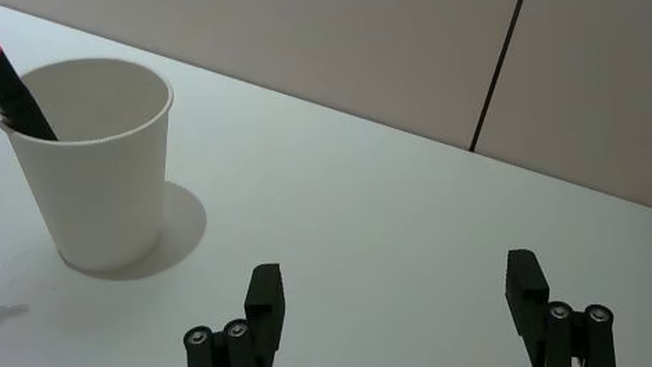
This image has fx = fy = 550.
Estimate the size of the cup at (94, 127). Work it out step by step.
Real size ≈ 13.1 cm
Edges: (63, 61), (152, 248)
Size in the image = √((152 - 63)² + (248 - 61)²) = 207 px
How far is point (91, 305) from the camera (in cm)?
32.8
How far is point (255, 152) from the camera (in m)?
0.463
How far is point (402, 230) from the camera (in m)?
0.422
